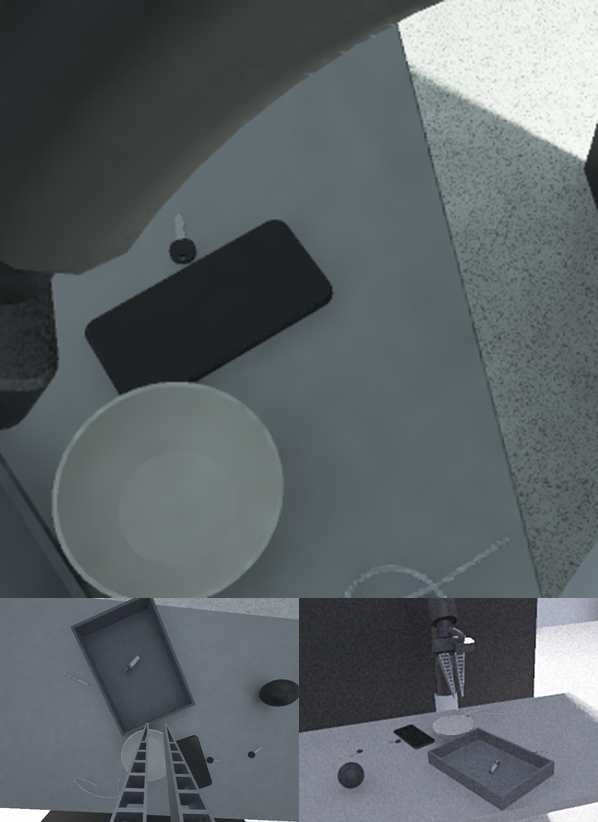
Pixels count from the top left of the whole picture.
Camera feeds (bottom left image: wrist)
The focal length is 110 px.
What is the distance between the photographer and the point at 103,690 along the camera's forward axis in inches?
10.23

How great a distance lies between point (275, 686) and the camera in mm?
258

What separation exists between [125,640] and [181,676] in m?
0.170

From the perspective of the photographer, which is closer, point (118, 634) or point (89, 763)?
point (118, 634)

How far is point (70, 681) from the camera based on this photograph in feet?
0.964

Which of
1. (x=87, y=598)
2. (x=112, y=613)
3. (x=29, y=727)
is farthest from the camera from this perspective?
(x=29, y=727)

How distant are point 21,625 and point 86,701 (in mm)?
243

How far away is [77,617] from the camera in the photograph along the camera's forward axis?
28.2cm

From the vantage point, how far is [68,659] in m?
0.289

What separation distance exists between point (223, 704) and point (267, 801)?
328 millimetres

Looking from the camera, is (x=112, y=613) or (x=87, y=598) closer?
(x=112, y=613)

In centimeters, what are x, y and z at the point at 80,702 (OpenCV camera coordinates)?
(-18.3, -1.9, 29.9)

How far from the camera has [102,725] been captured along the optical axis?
305mm

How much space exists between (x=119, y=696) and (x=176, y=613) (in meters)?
0.261

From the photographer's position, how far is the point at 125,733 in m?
0.269

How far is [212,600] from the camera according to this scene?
3.085ft

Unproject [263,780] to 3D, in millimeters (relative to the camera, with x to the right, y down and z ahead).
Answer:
(336, 206, 330)
